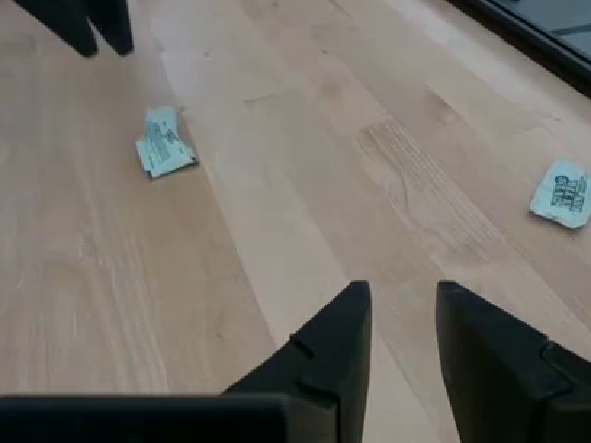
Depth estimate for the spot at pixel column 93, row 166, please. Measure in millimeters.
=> 315mm.
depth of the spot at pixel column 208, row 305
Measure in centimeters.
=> 23.6cm.
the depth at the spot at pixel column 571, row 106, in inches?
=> 13.4in.
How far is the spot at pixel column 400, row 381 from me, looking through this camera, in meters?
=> 0.202m.
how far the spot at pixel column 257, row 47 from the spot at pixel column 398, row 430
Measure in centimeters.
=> 34.2cm.
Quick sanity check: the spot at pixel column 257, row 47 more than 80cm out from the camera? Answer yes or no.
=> No.
